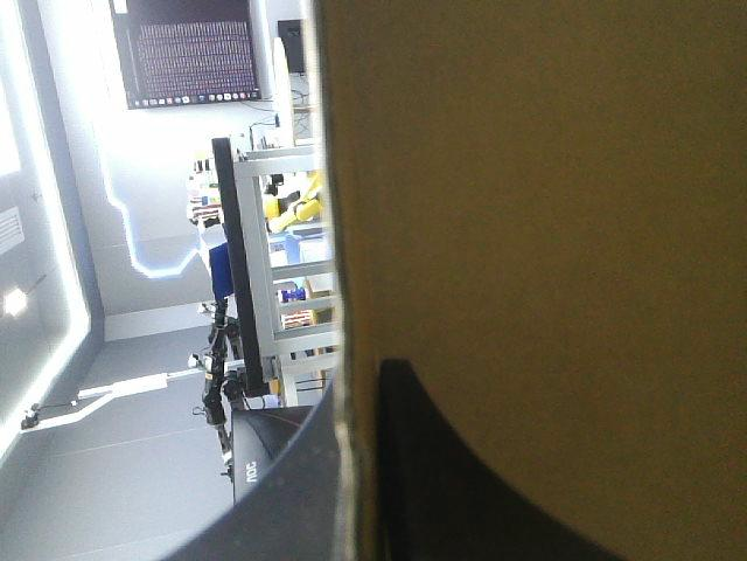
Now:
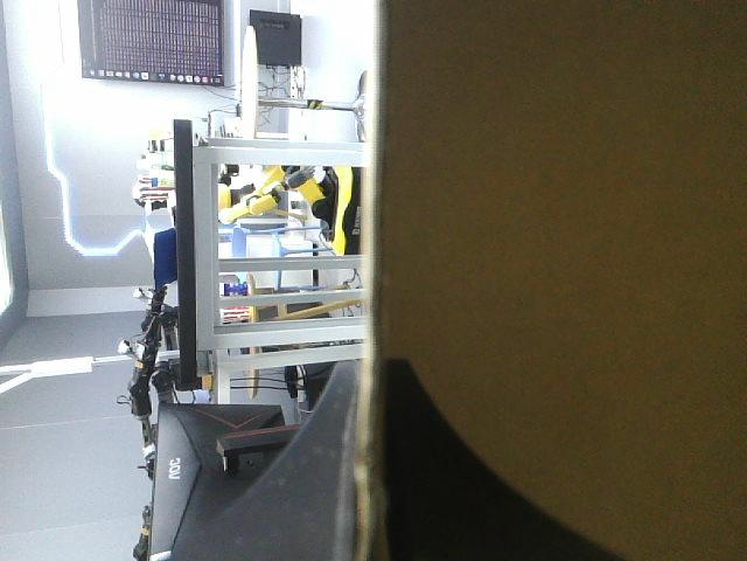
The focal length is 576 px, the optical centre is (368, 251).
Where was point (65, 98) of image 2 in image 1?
[116, 131]
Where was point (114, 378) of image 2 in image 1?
[188, 391]
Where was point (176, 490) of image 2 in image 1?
hidden
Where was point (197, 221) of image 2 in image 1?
[246, 233]
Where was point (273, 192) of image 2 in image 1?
[318, 196]
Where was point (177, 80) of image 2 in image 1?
[217, 99]
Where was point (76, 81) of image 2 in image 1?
[123, 113]
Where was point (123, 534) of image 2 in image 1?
hidden
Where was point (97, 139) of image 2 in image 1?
[149, 166]
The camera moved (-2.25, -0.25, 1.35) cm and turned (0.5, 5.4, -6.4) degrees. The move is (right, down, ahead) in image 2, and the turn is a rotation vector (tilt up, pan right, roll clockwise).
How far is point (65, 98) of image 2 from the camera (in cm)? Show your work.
Same point in image 1: (116, 131)
Lens distortion: small
Without the rotation = (116, 131) rotated by (-0.5, -5.4, 6.4) degrees = (65, 99)
Disparity in y = 99 - 98 = 1 px, too small to triangulate
Depth by eye ≈ 486.2 cm
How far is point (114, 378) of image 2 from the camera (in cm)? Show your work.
Same point in image 1: (188, 391)
Lens distortion: small
Without the rotation = (188, 391) rotated by (-0.5, -5.4, 6.4) degrees = (110, 377)
Disparity in x = 110 - 114 = -4 px, too small to triangulate
Depth by eye ≈ 417.1 cm
